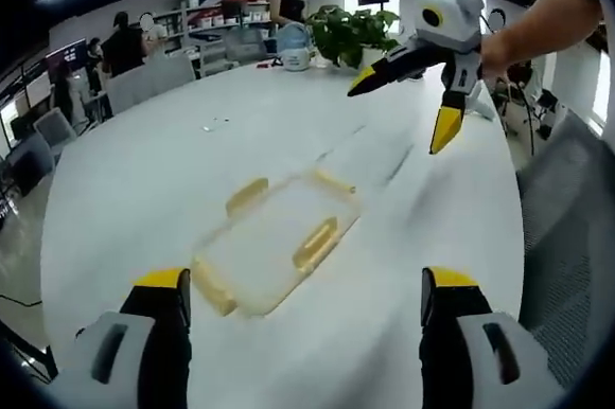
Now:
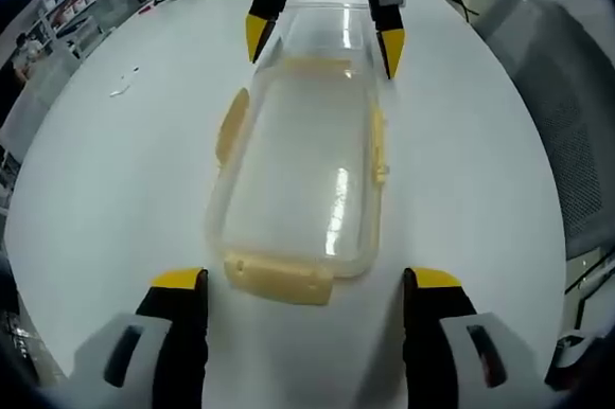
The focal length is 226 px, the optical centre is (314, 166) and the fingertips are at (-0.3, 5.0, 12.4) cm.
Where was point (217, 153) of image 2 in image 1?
[226, 208]
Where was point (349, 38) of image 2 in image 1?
[370, 174]
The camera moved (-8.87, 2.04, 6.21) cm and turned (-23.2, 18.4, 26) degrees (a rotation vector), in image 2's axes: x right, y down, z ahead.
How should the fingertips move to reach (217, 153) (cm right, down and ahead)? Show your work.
Match in image 1: (226, 208)
Lens distortion: small
With the camera's turn undone = (226, 208) rotated by (23.2, -18.4, -26) degrees = (146, 175)
Disparity in x = 146 − 217 = -71 px
Pixels from centre = 146 − 314 = -168 px
Depth = (focal length × move right − pixels from centre × move ahead) / disparity = (226 × (-8.87) − (-168) × 6.21) / (-71) = (-2004.62 − (-1043.28)) / (-71) = -961.34 / (-71) = 13.5 cm
Right of the camera ≈ -6.2 cm
Down from the camera ≈ -0.9 cm
Offset = (right, down, depth) − fingertips = (-6.2, -0.9, 13.5) − (-0.3, 5.0, 12.4) = (-5.9, -5.9, 1.1) cm
Is that point where the fingertips would close? no
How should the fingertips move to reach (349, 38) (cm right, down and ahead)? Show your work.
Match in image 1: (370, 174)
Lens distortion: noticeable, but triangulation still works here
With the camera's turn undone = (370, 174) rotated by (23.2, -18.4, -26) degrees = (275, 71)
Disparity in x = 275 − 349 = -74 px
Pixels from centre = 275 − 314 = -39 px
Depth = (focal length × move right − pixels from centre × move ahead) / disparity = (226 × (-8.87) − (-39) × 6.21) / (-74) = (-2004.62 − (-242.19)) / (-74) = -1762.43 / (-74) = 23.8 cm
Right of the camera ≈ 4.2 cm
Down from the camera ≈ -15.4 cm
Offset = (right, down, depth) − fingertips = (4.2, -15.4, 23.8) − (-0.3, 5.0, 12.4) = (4.5, -20.4, 11.4) cm
Is that point where the fingertips would close? no
